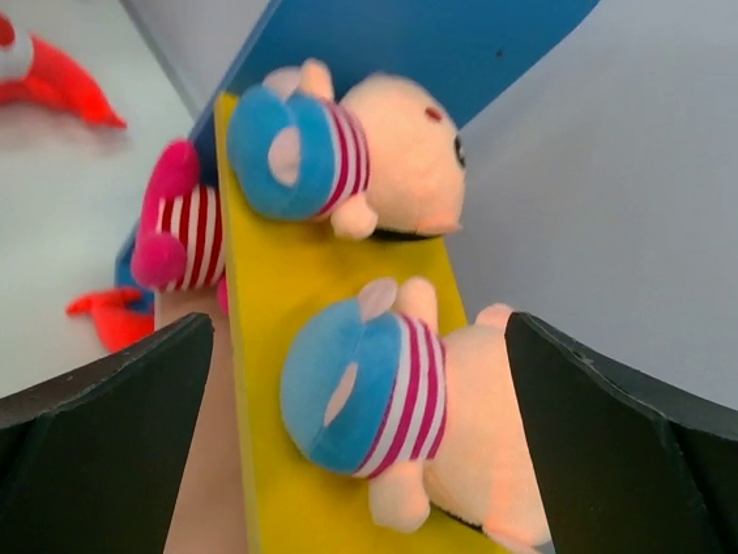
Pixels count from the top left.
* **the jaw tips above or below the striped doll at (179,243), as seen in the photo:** below
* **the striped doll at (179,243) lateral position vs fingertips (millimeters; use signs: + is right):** -133
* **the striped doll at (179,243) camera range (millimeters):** 364
